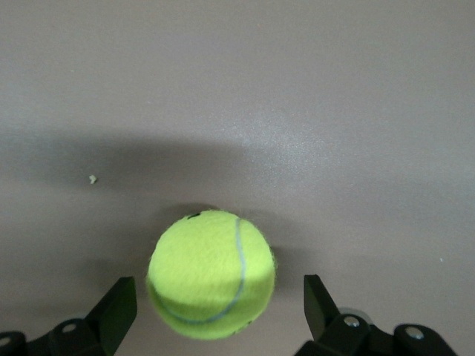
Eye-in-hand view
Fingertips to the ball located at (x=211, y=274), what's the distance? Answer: 3.8 centimeters
